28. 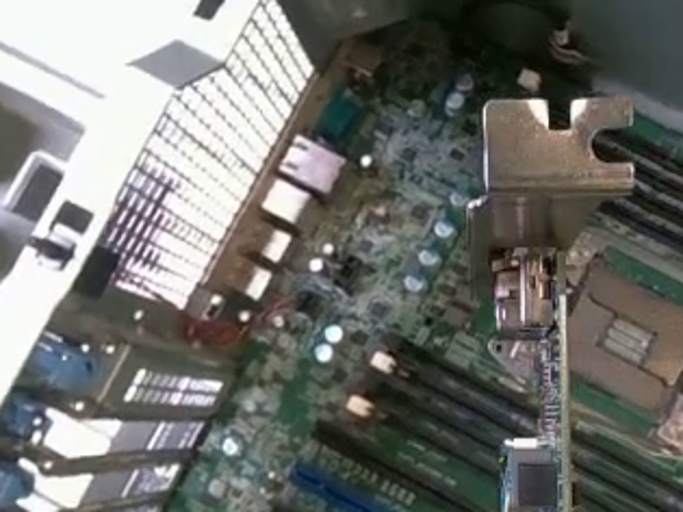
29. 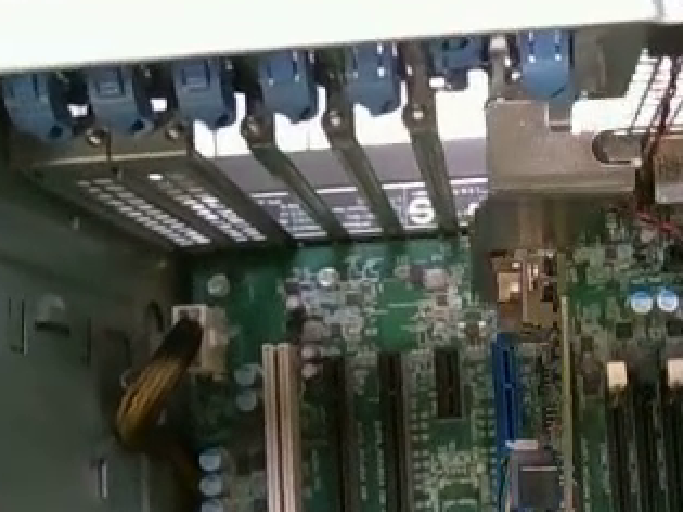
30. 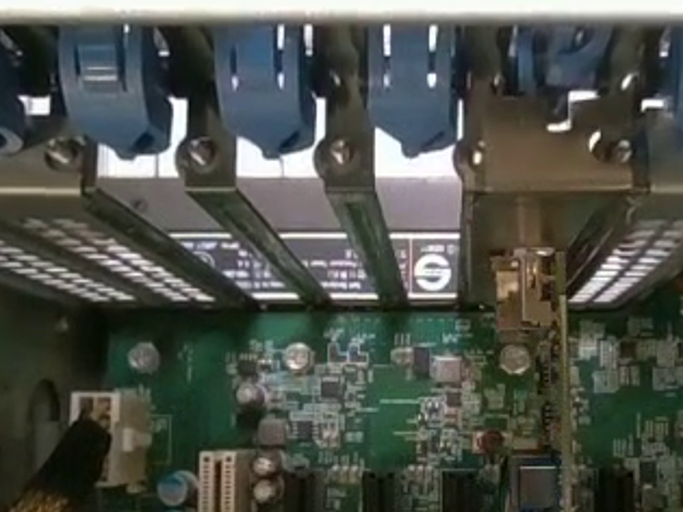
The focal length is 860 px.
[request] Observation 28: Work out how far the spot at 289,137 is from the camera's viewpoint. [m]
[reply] Looks like 0.365 meters.
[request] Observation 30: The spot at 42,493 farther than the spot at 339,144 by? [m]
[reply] Just about 0.042 meters.
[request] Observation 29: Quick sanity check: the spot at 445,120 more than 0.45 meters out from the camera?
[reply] no
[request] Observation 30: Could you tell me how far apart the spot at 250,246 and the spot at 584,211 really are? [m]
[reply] Roughly 0.064 meters in a straight line.
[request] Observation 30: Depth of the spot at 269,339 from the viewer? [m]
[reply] Around 0.237 meters.
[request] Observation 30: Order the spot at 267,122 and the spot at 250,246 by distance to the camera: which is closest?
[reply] I'd say the spot at 267,122.
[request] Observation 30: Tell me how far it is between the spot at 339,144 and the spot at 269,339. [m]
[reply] About 0.119 meters.
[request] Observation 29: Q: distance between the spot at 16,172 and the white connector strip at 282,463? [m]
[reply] Looks like 0.131 meters.
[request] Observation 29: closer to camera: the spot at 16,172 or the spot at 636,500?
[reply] It's the spot at 16,172.
